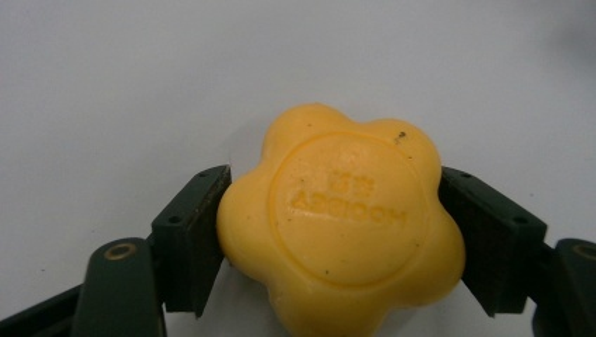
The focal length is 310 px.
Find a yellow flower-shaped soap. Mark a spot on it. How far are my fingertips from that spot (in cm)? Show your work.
Where the fingertips would meet: pixel (324, 188), depth ≈ 11.4 cm
Yellow flower-shaped soap: pixel (338, 229), depth ≈ 6.6 cm
Ahead = object depth - fingertip depth = 6.6 - 11.4 = -4.8 cm
Right of the fingertips ≈ -0.1 cm
Down from the fingertips ≈ 0.6 cm
Distance = √(ahead² + right² + down²) = √((-4.8)² + (-0.1)² + 0.6²) = 4.8 cm
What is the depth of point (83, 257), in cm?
10.0
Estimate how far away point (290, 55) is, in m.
0.129
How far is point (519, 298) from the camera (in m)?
0.068
